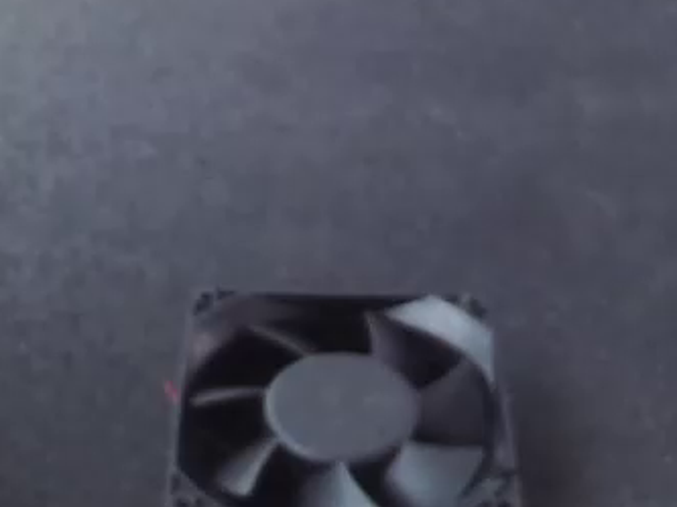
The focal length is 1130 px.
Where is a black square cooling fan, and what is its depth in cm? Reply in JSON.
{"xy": [344, 422], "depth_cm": 30.0}
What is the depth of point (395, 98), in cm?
50.8
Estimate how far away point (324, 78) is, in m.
0.52
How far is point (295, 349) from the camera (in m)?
0.33
